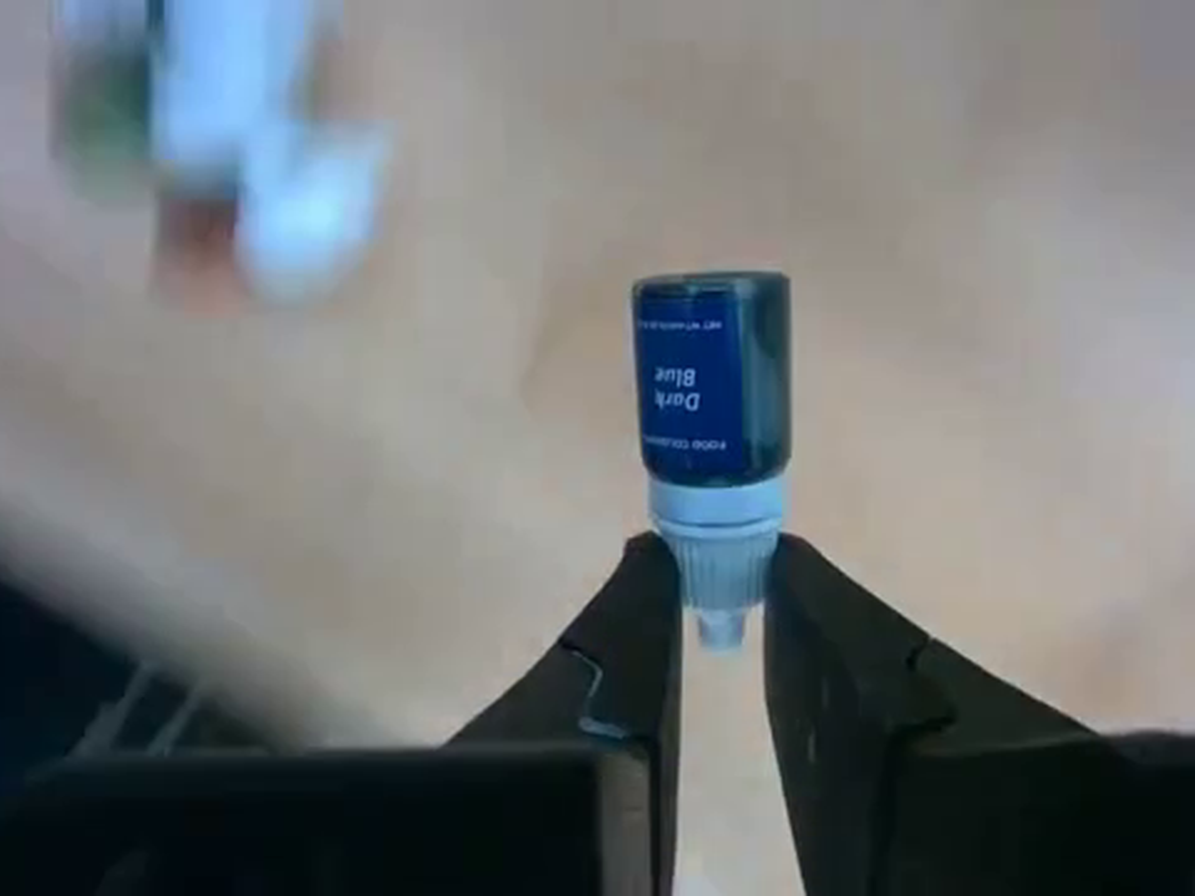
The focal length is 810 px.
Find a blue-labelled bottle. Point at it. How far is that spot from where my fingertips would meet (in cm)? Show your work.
Where the fingertips would meet: pixel (737, 584), depth ≈ 10.9 cm
Blue-labelled bottle: pixel (708, 314), depth ≈ 8.7 cm
Ahead = object depth - fingertip depth = 8.7 - 10.9 = -2.2 cm
Right of the fingertips ≈ -0.5 cm
Down from the fingertips ≈ -3.3 cm
Distance = √(ahead² + right² + down²) = √((-2.2)² + (-0.5)² + (-3.3)²) = 4.0 cm
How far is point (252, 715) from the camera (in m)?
0.279
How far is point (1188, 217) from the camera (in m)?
0.123
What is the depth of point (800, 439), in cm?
16.4
